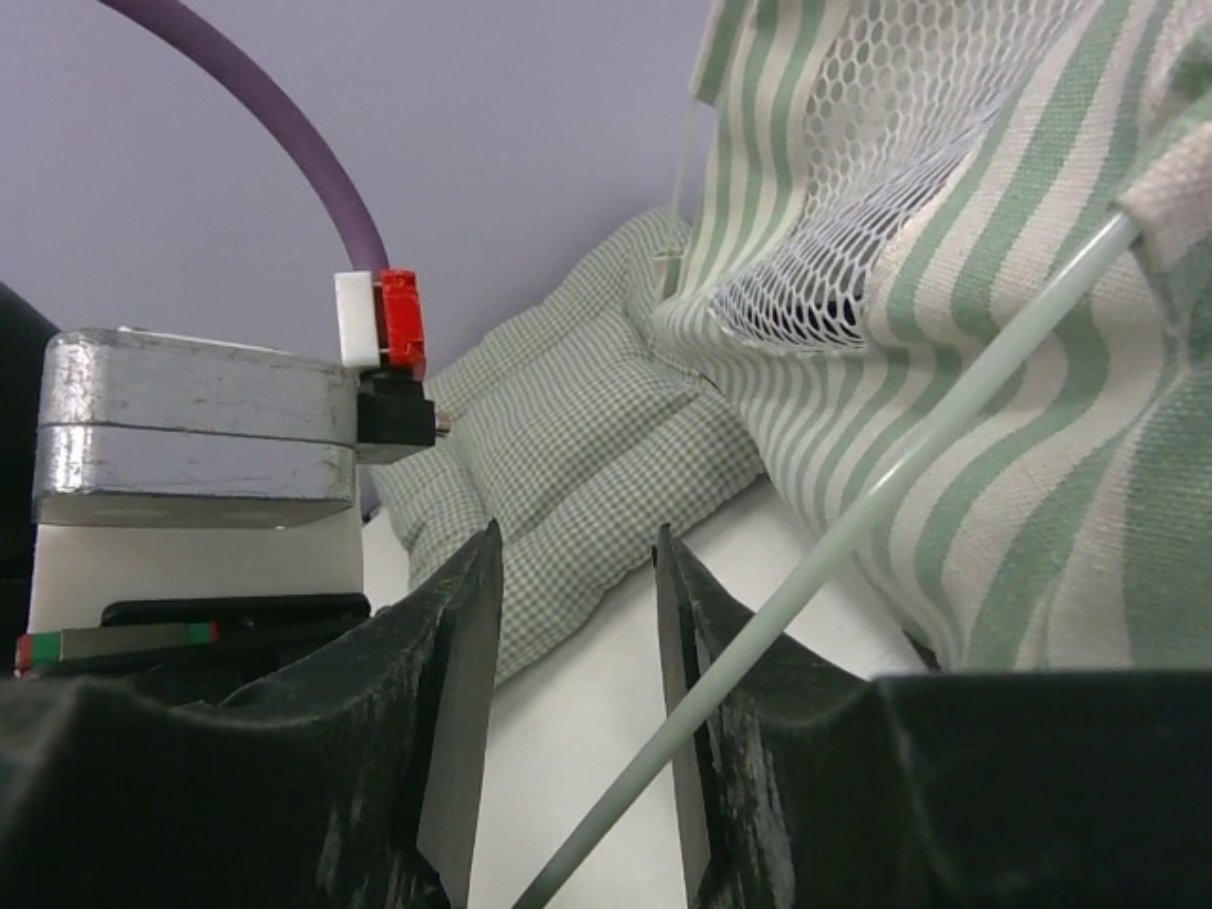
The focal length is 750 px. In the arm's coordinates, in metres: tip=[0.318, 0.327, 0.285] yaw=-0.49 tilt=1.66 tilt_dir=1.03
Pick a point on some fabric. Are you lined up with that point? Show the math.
Fabric: pixel (588, 444)
Spot straight below the gripper: (867, 876)
Error right in the picture ≈ -0.119 m
Error up in the picture ≈ 0.289 m
Picture right, in the arm's axes = (cos(yaw), sin(yaw)) = (cos(-0.49), sin(-0.49)) = (0.882, -0.471)
Picture up, in the arm's axes = (-sin(yaw), cos(yaw)) = (0.471, 0.882)
Move = error right × picture right + error up × picture up = -0.119 × (0.882, -0.471) + 0.289 × (0.471, 0.882) = (0.031, 0.311) m
Goal = tip + move = (0.318, 0.327) + (0.031, 0.311) = (0.349, 0.638) m
Distance to move = √(0.031² + 0.311²) = 0.313 m
Lined up (within 0.02 m)? 0.313 ≥ 0.02, so no
